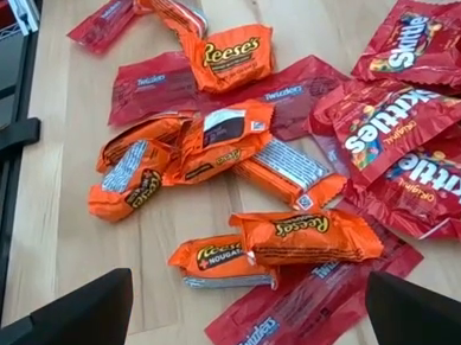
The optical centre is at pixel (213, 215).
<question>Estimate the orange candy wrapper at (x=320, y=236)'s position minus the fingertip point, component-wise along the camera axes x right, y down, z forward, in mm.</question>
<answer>(43, -8, 87)</answer>
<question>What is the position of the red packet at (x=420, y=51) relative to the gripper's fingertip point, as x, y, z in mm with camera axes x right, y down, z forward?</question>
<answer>(113, -117, 121)</answer>
